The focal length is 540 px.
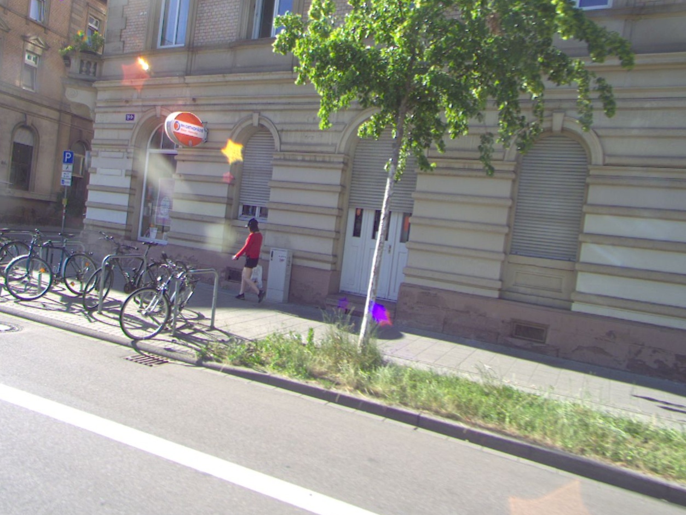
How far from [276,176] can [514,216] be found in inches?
187

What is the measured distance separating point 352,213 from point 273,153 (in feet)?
6.86

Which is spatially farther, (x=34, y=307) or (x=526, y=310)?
(x=526, y=310)

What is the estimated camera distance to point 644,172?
856 centimetres

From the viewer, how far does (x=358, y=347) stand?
6.72 metres

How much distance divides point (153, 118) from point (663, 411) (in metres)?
11.6

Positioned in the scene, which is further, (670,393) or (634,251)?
(634,251)

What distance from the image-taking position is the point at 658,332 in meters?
8.42

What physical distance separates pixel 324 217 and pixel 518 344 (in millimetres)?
4176

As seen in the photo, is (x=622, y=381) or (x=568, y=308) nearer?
(x=622, y=381)

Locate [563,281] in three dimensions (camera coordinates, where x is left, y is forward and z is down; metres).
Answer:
(-3.54, 9.24, 0.37)

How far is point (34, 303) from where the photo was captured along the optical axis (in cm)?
790

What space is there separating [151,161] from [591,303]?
1054 centimetres

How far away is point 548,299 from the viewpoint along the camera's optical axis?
930cm

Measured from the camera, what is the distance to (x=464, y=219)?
31.8 feet

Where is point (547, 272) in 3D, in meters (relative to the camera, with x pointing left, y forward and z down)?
(-3.33, 9.33, 0.22)

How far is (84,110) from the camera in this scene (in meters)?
15.5

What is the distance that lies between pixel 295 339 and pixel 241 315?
1.77 m

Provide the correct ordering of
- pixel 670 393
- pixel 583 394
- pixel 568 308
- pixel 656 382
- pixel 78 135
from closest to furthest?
pixel 583 394, pixel 670 393, pixel 656 382, pixel 568 308, pixel 78 135

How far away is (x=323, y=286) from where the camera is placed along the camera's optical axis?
1070cm

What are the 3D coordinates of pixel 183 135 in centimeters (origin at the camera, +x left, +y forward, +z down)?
(347, 1131, -253)

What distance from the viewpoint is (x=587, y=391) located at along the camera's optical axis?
7167mm

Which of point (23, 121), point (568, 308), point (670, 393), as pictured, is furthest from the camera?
point (23, 121)
